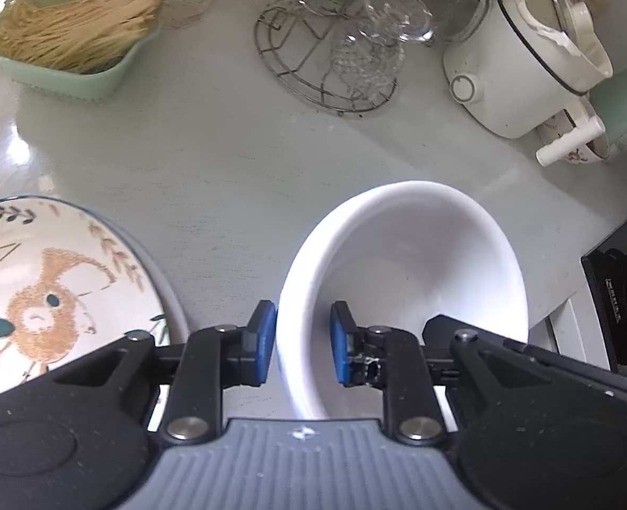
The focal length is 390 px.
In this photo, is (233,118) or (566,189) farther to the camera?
(566,189)

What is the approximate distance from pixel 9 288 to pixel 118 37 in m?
0.19

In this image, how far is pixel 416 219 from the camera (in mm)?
168

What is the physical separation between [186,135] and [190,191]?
0.05 m

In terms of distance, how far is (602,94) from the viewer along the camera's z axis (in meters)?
0.58

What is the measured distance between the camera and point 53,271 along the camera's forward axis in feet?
0.70

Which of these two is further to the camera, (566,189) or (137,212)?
(566,189)

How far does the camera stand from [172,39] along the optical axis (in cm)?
32.6

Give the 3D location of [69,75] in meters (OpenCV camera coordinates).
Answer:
(-0.168, -0.120, 0.216)

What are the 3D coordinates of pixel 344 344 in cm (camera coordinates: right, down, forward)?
(0.9, 2.6, 11.4)

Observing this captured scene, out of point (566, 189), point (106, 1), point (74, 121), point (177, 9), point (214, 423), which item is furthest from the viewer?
point (566, 189)

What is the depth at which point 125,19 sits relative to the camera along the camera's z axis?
22.8 cm

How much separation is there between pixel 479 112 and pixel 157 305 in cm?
43.6

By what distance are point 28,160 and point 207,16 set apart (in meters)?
0.23

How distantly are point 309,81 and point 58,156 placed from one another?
0.25 meters

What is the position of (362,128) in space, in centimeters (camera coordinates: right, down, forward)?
(4.9, -12.6, 38.4)

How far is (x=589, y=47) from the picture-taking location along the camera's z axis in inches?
15.32

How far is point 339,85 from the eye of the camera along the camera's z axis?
15.16 inches

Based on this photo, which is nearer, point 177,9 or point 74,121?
point 74,121

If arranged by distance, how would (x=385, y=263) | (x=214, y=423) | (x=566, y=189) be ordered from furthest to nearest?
(x=566, y=189) → (x=385, y=263) → (x=214, y=423)

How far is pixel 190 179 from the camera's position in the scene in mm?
299

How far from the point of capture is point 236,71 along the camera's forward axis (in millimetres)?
344

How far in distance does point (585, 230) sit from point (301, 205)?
476mm
